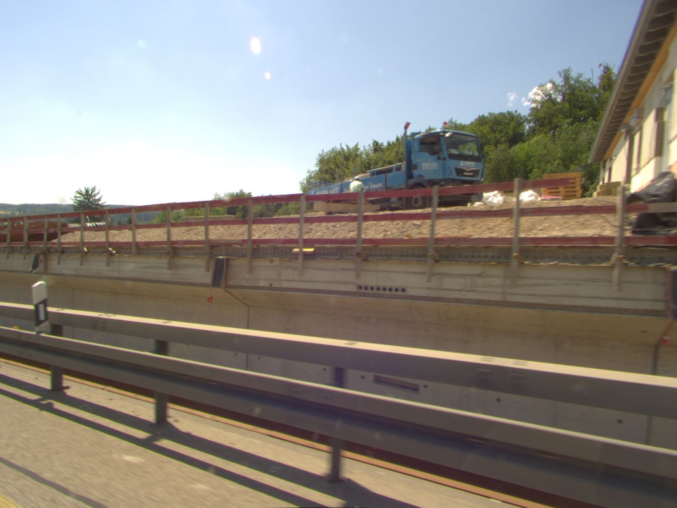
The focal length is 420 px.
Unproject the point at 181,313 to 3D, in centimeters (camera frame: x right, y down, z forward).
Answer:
(-551, 201, 1430)

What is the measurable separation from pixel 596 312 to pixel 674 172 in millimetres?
3526

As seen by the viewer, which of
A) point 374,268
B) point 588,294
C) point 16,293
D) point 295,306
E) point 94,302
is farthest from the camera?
point 16,293

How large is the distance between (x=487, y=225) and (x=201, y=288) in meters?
8.16

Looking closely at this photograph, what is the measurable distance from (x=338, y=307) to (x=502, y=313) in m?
3.89

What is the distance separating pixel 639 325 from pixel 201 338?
11.8 m

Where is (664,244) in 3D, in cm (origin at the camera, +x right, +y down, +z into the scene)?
(531, -14, 706)

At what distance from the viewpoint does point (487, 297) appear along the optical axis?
8422 mm

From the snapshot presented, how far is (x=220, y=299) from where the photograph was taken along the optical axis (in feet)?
41.8

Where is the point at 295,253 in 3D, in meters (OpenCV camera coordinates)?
(-1.10, -0.02, 10.45)

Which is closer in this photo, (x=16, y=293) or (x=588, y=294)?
(x=588, y=294)

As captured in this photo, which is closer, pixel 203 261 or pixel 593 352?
pixel 593 352

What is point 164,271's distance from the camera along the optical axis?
42.7 feet

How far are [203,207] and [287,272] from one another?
3.39 m

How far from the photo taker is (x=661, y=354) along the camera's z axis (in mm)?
8034

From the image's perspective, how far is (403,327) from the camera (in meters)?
10.4

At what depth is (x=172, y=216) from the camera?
12.6 metres

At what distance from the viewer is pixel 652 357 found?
811cm

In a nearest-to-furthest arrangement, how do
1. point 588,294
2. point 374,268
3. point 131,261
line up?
point 588,294
point 374,268
point 131,261

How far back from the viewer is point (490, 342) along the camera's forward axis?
31.0 feet

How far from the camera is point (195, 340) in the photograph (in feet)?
45.7

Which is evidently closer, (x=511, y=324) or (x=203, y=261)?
(x=511, y=324)

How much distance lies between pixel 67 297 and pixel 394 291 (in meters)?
15.9
